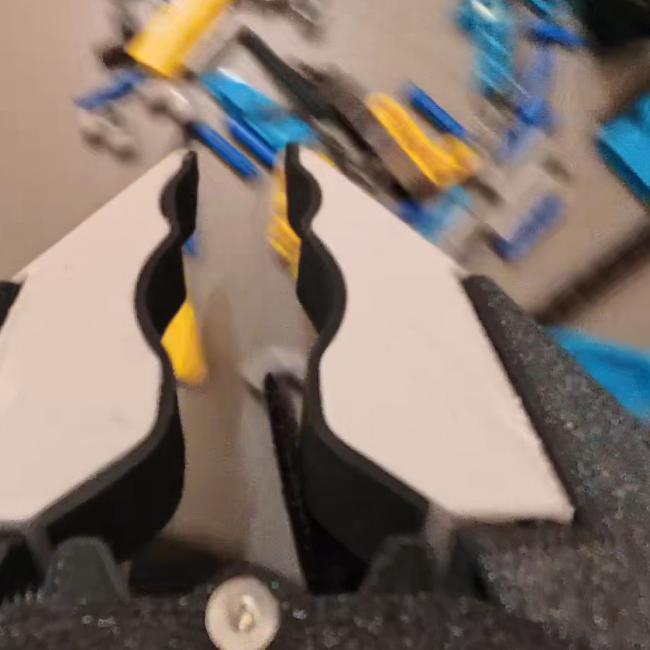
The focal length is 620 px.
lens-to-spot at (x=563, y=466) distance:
75 millimeters
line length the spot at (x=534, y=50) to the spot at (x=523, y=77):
11 millimeters
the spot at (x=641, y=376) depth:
181 millimeters
